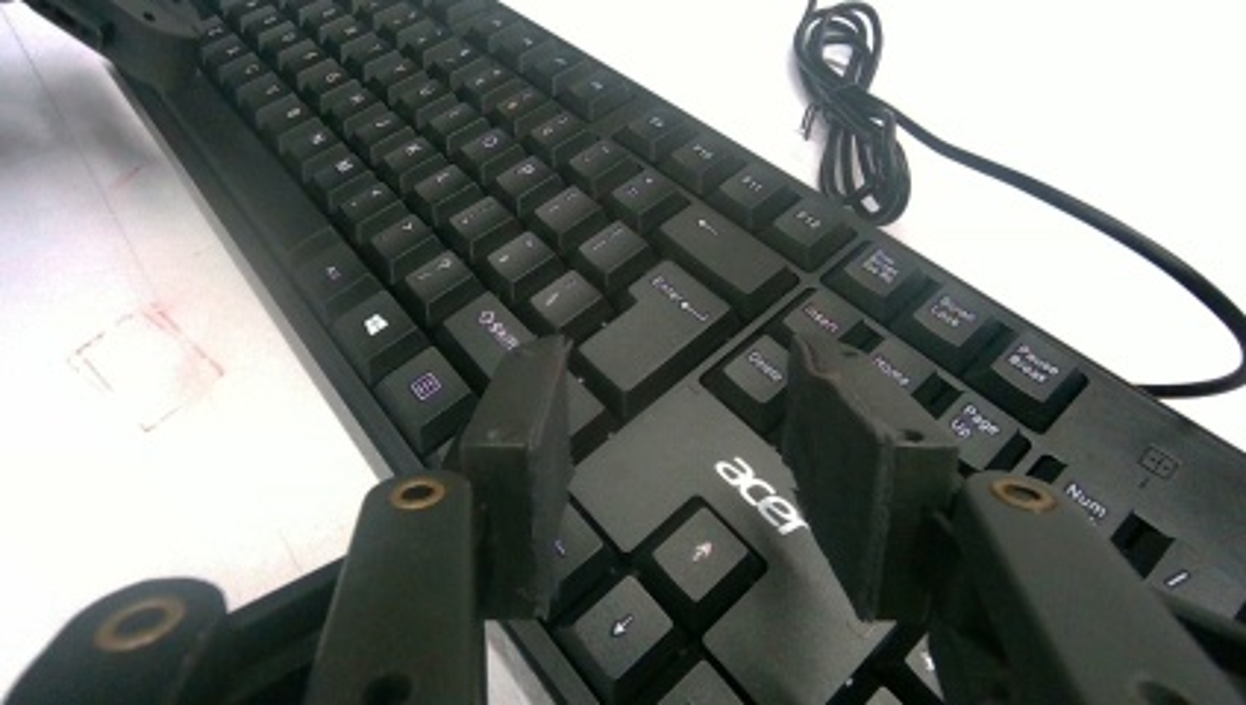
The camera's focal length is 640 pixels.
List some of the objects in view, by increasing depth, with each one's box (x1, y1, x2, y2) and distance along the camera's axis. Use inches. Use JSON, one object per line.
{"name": "black computer keyboard", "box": [132, 0, 1246, 702], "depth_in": 7.0}
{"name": "coiled black cable", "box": [793, 0, 1246, 400], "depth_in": 9.5}

